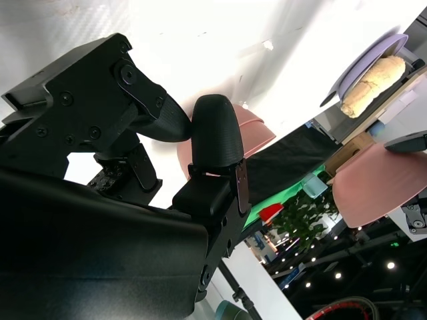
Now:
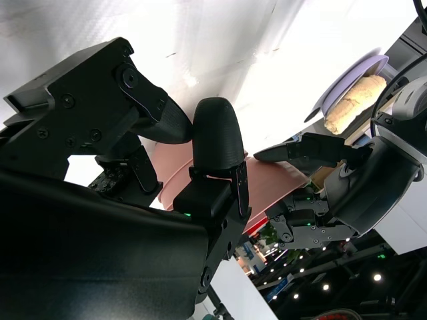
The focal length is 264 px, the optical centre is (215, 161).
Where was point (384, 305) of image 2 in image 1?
[398, 292]
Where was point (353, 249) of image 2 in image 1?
[365, 238]
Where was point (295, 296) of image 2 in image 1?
[307, 284]
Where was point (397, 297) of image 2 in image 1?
[411, 285]
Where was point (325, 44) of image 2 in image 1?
[345, 23]
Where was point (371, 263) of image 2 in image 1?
[384, 251]
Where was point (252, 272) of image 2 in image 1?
[263, 262]
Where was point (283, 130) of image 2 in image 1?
[299, 116]
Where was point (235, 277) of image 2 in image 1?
[250, 265]
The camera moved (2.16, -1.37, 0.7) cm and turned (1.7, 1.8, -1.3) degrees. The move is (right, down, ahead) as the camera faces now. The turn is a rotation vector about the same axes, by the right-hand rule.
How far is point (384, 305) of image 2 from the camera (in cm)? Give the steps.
Same point in image 1: (398, 292)
Lens distortion: small
Corrected for the turn = (398, 292) rotated by (-1.7, -1.8, 1.3) degrees = (386, 303)
Shift in x = 386 - 384 = 2 px, too small to triangulate
Depth by eye ~ 309.8 cm
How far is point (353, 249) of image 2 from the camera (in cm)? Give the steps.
Same point in image 1: (365, 238)
Lens distortion: small
Corrected for the turn = (365, 238) rotated by (-1.7, -1.8, 1.3) degrees = (354, 248)
Shift in x = 354 - 353 = 1 px, too small to triangulate
Depth by eye ~ 450.2 cm
